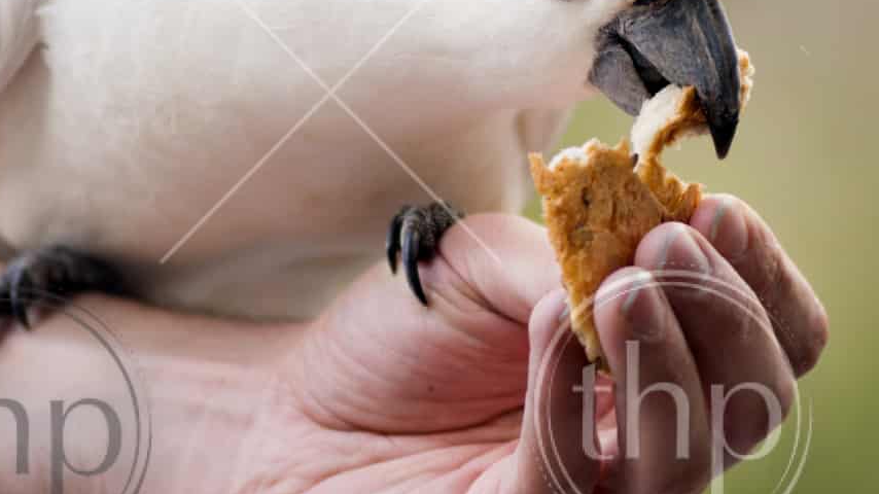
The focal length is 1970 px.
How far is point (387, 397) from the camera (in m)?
0.597
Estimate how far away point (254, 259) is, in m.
0.673
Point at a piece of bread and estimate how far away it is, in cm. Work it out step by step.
Location: (618, 197)
Edge pixels: (571, 327), (738, 54)
Size in pixels = √((738 − 571)² + (327 − 54)²) = 320 px
Physical size ≈ 8.1 cm
Depth = focal length × physical size / size in pixels = 1970 × 8.1 / 320 = 49.9 cm
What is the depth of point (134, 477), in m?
0.629
